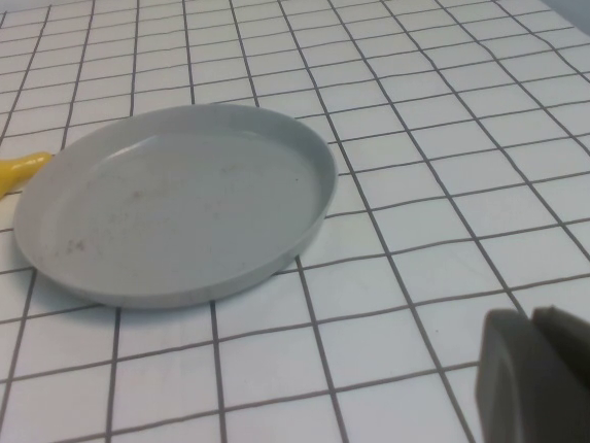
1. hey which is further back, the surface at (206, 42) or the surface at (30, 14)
surface at (30, 14)
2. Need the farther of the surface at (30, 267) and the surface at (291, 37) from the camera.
surface at (291, 37)
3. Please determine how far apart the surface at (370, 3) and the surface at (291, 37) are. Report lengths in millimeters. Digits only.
116
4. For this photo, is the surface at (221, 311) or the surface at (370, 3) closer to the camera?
surface at (221, 311)
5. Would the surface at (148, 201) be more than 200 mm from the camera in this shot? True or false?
true
